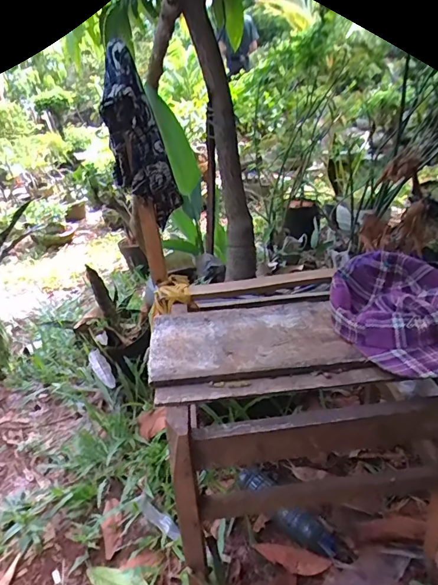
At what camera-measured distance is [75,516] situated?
944mm

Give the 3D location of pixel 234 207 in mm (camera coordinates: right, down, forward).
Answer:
(40, -218, 1114)

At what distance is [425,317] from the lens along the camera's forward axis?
23.90 inches

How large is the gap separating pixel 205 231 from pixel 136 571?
3.072 feet

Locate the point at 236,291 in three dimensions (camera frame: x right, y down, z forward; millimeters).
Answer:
(38, -2, 935)

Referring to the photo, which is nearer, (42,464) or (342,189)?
(42,464)

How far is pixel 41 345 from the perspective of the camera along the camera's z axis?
147.6 cm

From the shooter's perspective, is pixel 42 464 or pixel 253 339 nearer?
pixel 253 339

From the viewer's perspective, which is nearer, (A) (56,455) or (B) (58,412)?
(A) (56,455)

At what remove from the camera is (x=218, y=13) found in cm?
192.6

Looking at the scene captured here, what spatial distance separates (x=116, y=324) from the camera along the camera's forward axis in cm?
123.5

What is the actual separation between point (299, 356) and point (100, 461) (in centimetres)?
63.9

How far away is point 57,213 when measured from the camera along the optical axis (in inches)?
107.41

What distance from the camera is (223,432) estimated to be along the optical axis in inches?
22.65

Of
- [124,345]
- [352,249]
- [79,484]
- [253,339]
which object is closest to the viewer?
[253,339]

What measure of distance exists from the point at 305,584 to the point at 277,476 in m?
0.208

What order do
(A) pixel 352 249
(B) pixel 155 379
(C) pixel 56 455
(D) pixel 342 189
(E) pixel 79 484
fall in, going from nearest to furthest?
(B) pixel 155 379, (E) pixel 79 484, (C) pixel 56 455, (A) pixel 352 249, (D) pixel 342 189

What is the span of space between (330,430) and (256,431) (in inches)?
4.15

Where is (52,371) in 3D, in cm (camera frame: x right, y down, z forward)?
(-52.9, 25.0, 137.1)

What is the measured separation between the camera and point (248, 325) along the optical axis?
2.322 feet

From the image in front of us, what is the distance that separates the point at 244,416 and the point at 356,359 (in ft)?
1.457

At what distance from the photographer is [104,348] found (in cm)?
118.8

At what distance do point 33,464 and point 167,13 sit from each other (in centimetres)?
111.3
